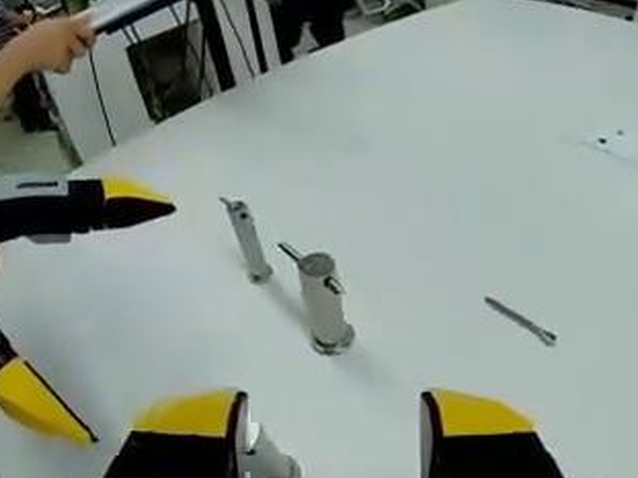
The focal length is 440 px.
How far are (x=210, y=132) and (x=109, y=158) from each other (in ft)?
0.461

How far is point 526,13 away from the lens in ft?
2.445

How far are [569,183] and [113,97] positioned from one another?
195.2 cm

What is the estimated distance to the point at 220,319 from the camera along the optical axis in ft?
0.945

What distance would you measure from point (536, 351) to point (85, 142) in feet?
6.889

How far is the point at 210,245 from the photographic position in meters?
0.349

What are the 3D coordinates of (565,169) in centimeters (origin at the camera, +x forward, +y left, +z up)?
(34.7, -22.5, 5.9)

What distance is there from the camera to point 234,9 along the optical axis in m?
1.846

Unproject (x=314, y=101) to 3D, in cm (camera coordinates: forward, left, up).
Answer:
(52.9, 0.5, 17.3)

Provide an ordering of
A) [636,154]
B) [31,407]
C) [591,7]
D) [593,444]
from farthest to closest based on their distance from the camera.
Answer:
1. [591,7]
2. [636,154]
3. [593,444]
4. [31,407]

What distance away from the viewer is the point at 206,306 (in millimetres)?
298

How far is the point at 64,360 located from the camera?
0.274m

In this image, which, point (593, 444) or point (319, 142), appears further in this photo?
point (319, 142)

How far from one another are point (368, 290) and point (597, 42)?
66.3 cm

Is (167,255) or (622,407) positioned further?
(167,255)

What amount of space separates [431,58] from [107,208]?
1.707 feet

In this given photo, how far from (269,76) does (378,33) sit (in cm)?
24.1

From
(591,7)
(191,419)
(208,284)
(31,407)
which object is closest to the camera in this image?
(191,419)

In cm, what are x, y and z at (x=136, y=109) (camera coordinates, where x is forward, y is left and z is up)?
(186.1, 86.3, 59.9)

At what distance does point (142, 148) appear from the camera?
0.512 metres

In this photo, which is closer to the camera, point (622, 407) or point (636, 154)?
point (622, 407)

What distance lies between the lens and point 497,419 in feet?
0.258

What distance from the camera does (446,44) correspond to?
63.4 cm
